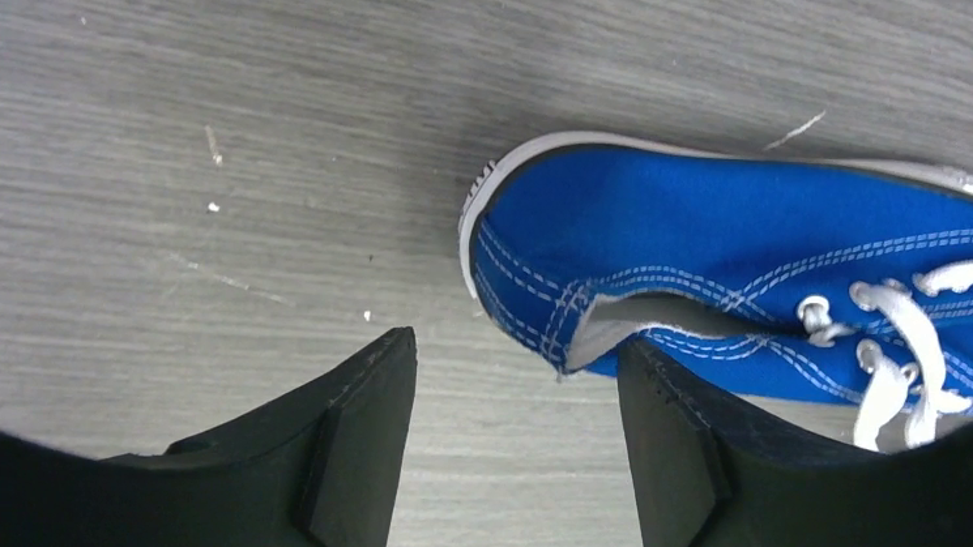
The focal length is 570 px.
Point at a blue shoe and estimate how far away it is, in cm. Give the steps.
Pixel: (860, 283)
Endpoints: (759, 394), (781, 161)
Apparent size = sqrt((781 - 759)^2 + (394 - 161)^2) = 234 px
Real size: about 7.1 cm
Distance from the camera = focal length * real size / apparent size = 570 * 7.1 / 234 = 17.3 cm
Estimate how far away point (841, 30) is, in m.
0.187
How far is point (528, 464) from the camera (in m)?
0.222
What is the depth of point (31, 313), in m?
0.162
